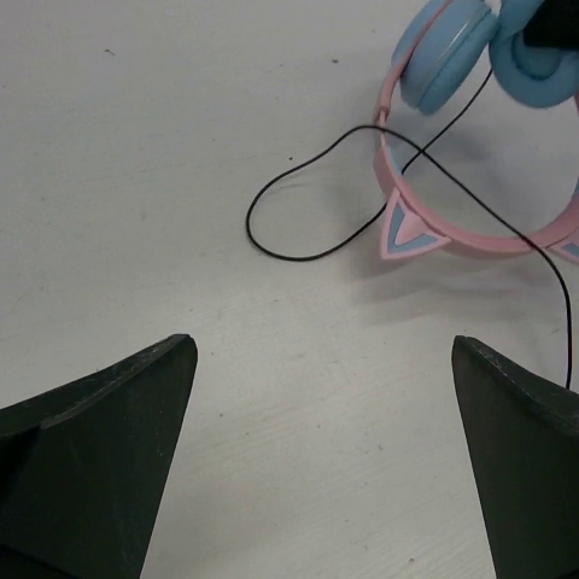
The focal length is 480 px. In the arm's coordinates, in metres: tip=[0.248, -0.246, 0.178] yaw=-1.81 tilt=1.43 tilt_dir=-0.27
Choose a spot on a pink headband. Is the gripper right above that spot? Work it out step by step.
Pink headband: at (415, 232)
Going straight down, the gripper lands at: (269, 456)
Error right in the picture: about 0.079 m
Error up in the picture: about 0.133 m
Picture right, in the arm's axes = (cos(yaw), sin(yaw)) = (cos(-1.81), sin(-1.81)) = (-0.237, -0.972)
Picture up, in the arm's axes = (-sin(yaw), cos(yaw)) = (0.972, -0.237)
Move = error right * picture right + error up * picture up = 0.079 * (-0.237, -0.972) + 0.133 * (0.972, -0.237) = (0.111, -0.108) m
Target = tip + move = (0.248, -0.246) + (0.111, -0.108) = (0.359, -0.354) m
Length of the move = sqrt(0.111^2 + (-0.108)^2) = 0.155 m
Lined up (within 0.02 m)? 0.155 >= 0.02, so no
